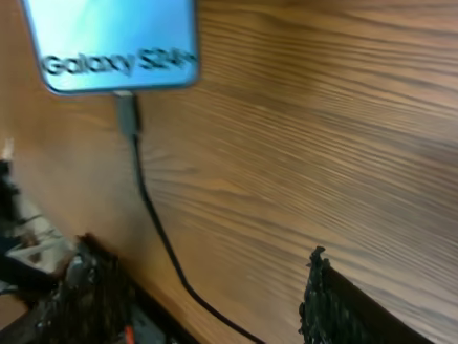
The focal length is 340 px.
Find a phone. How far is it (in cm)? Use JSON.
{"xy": [110, 14], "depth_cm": 14.9}
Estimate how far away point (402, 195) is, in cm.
22.9
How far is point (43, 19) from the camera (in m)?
0.15
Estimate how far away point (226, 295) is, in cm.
35.5
